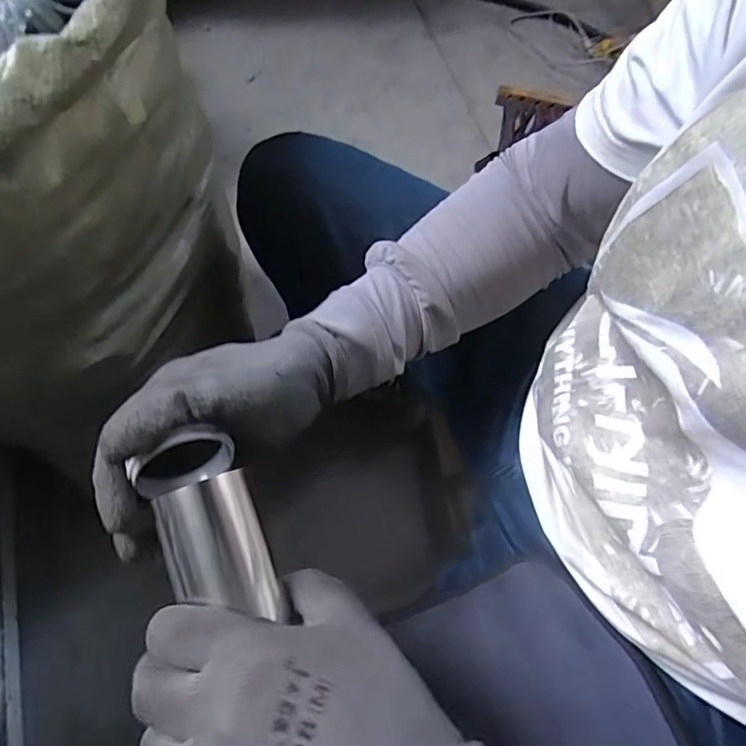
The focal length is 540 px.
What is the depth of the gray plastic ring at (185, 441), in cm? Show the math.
Edge pixels: (127, 479), (232, 440)
Physical size ≈ 6.5 cm
Size in pixels = √((232 − 127)² + (479 − 440)²) = 112 px
Depth = focal length × physical size / size in pixels = 540 × 6.5 / 112 = 31.3 cm
